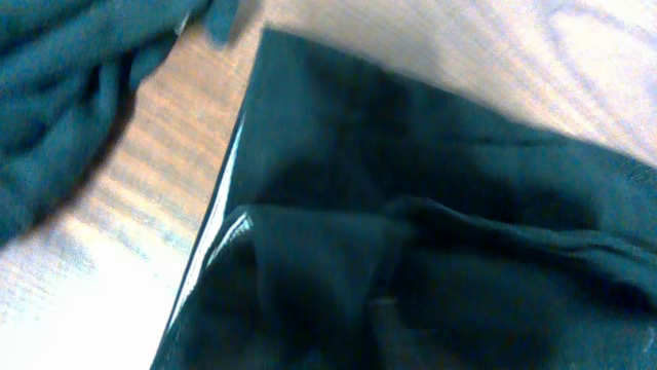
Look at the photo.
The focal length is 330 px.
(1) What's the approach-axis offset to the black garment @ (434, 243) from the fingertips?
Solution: 6.7 cm
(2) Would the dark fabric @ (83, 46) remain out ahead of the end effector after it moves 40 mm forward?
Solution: yes
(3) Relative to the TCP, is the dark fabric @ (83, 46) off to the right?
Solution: no
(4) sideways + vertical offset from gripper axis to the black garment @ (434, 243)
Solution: right: 5.3 cm, then down: 2.7 cm
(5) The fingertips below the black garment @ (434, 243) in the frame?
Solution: yes
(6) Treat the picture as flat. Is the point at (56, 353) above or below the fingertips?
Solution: below
